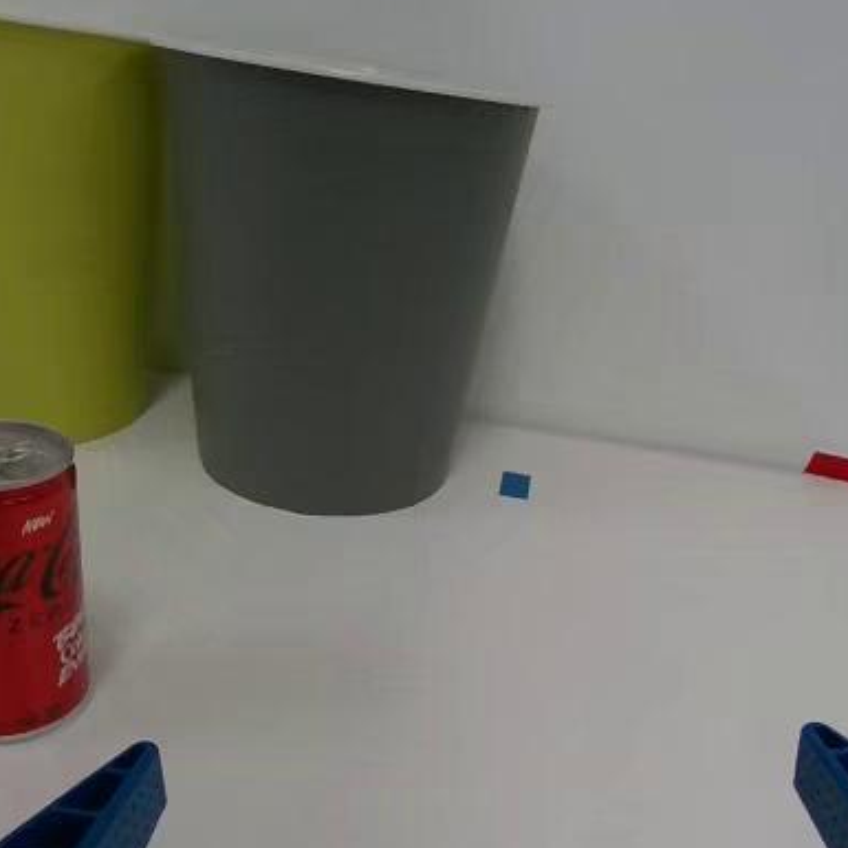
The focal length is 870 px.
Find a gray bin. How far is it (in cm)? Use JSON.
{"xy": [329, 309], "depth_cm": 43.1}
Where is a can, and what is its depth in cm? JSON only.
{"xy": [18, 584], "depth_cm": 27.8}
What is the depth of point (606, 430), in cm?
66.7
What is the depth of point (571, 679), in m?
0.392
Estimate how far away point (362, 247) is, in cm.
41.5
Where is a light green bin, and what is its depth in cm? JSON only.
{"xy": [47, 221], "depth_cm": 44.9}
